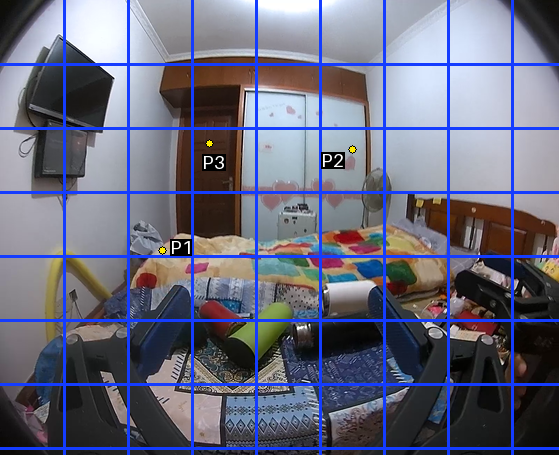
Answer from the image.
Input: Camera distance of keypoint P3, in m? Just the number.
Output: 2.64
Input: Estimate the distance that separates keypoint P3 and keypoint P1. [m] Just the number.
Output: 2.20
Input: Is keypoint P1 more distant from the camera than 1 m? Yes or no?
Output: no
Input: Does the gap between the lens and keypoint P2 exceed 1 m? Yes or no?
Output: yes
